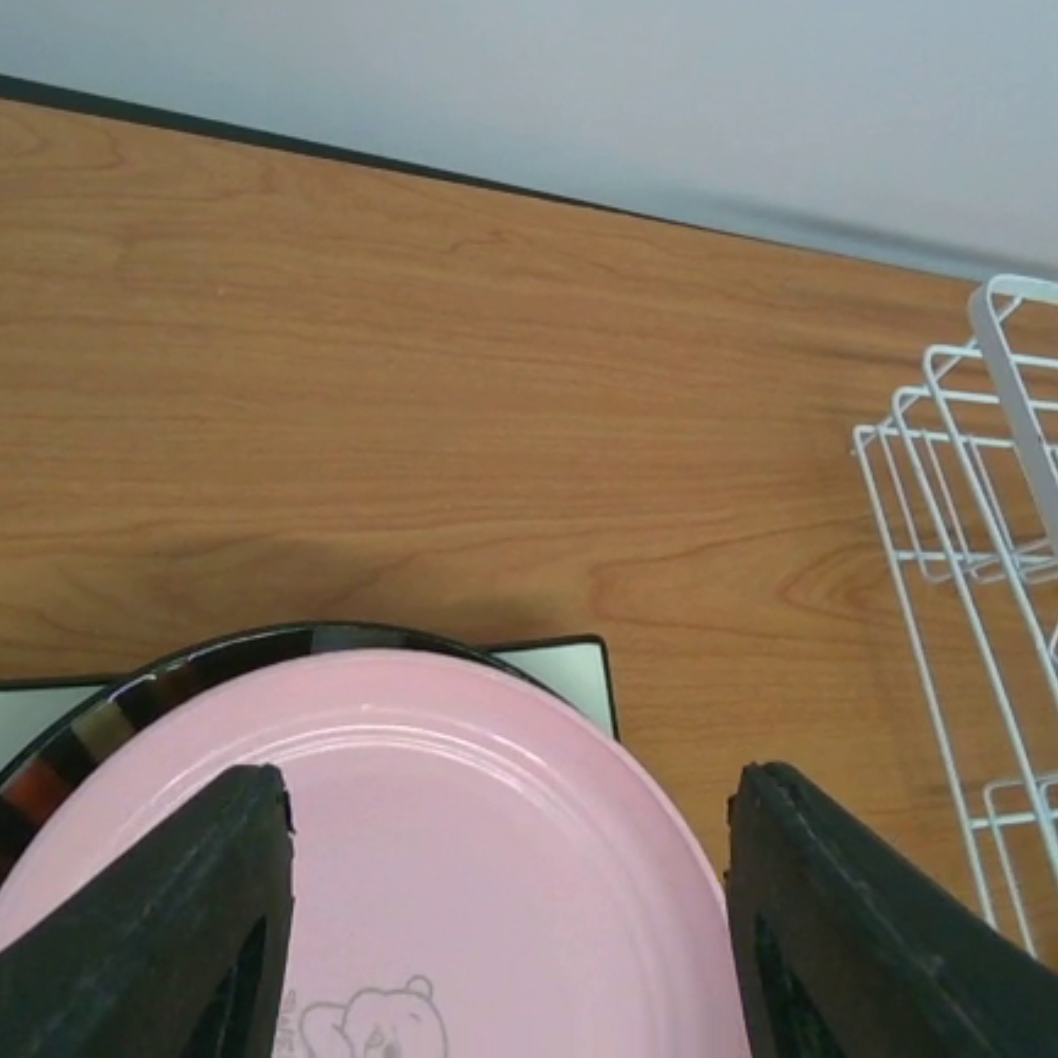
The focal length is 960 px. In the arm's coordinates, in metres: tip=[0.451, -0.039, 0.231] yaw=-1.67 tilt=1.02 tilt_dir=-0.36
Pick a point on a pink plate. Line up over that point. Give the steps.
Pink plate: pixel (509, 897)
Going straight down, the gripper lands at: (216, 959)
Gap right in the picture ≈ 0.075 m
Gap up in the picture ≈ 0.016 m
Picture right, in the arm's axes = (cos(yaw), sin(yaw)) = (cos(-1.67), sin(-1.67)) = (-0.099, -0.995)
Picture up, in the arm's axes = (-sin(yaw), cos(yaw)) = (0.995, -0.099)
Move = gap right × picture right + gap up × picture up = 0.075 × (-0.099, -0.995) + 0.016 × (0.995, -0.099) = (0.008, -0.076) m
Target = tip + move = (0.451, -0.039) + (0.008, -0.076) = (0.459, -0.115) m
Length of the move = √(0.008² + (-0.076)²) = 0.076 m
Lined up before moving (within 0.02 m)? 0.076 ≥ 0.02, so no
